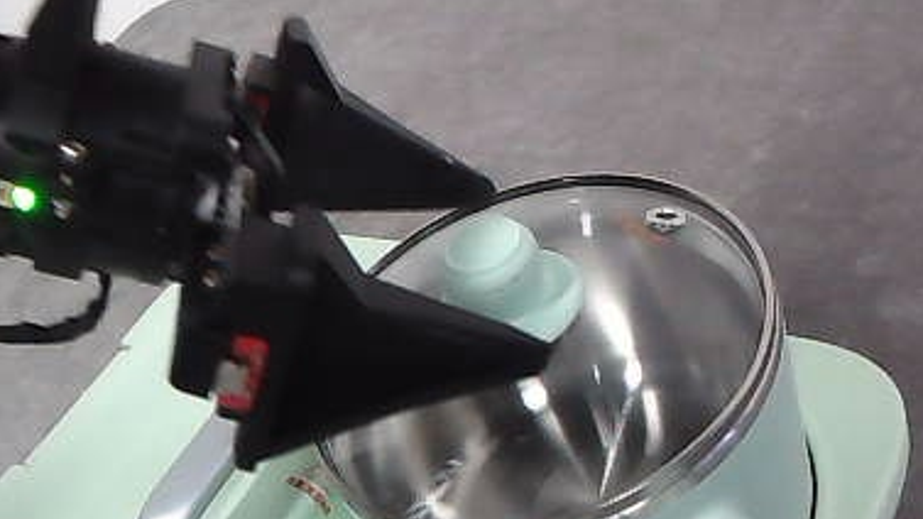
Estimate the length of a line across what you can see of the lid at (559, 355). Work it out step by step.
Physical size ~ 15.3 cm
Edge pixels: (333, 469), (760, 255)
Size in the image = sqrt((760 - 333)**2 + (469 - 255)**2) = 478 px
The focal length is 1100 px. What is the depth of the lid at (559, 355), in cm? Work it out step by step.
Distance = focal length * physical size / size in the image = 1100 * 15.3 / 478 = 35.2 cm
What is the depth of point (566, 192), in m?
0.393
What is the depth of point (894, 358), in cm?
47.7
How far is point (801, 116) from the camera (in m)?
0.610
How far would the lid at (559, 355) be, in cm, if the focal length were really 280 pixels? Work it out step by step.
Distance = focal length * physical size / size in the image = 280 * 15.3 / 478 = 9.0 cm
